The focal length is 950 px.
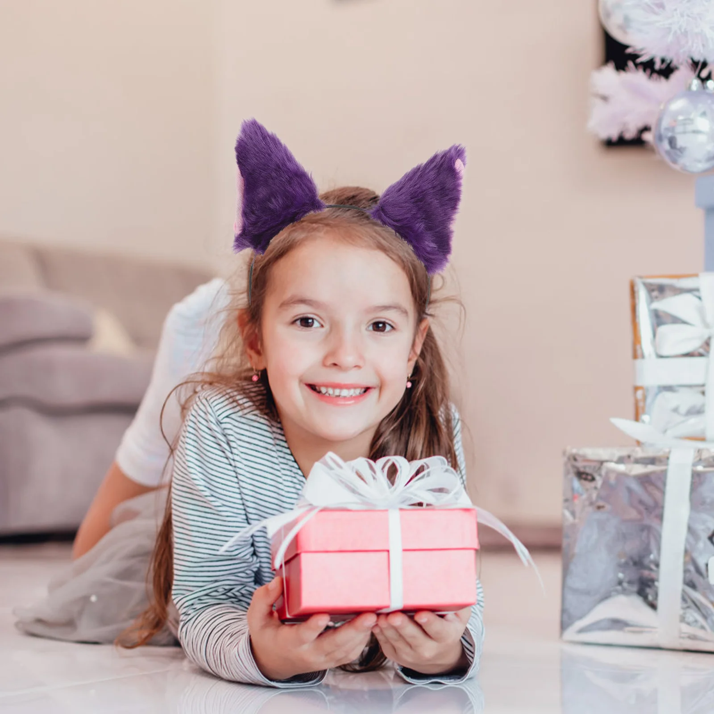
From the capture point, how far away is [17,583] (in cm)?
165

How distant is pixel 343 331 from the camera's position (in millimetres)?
909

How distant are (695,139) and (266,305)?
0.70 m

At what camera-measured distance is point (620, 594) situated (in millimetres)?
1139

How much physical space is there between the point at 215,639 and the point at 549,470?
1.67 m

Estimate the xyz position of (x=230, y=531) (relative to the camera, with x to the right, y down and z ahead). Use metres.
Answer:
(-0.13, 0.18, 0.97)

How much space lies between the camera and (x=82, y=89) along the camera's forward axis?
10.2 ft

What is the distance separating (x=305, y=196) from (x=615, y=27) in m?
0.68

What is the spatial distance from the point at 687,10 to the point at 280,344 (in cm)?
76

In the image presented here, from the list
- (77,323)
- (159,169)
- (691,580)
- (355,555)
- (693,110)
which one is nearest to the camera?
(355,555)

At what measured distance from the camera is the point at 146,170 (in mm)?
3303

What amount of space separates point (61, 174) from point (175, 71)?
61cm

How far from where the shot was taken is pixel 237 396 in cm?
104

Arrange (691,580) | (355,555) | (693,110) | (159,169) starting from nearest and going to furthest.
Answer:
(355,555) → (691,580) → (693,110) → (159,169)

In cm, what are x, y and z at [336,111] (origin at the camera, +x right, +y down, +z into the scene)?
(-6, -74, 286)

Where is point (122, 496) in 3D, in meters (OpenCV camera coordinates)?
(-0.36, 0.22, 1.47)

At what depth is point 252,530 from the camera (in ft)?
2.56

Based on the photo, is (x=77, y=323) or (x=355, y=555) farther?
(x=77, y=323)

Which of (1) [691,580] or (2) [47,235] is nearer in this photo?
(1) [691,580]

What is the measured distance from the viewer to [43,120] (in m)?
3.00

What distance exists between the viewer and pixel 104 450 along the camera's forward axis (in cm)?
230

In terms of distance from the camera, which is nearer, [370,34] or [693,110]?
[693,110]

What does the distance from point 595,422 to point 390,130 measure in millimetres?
1033
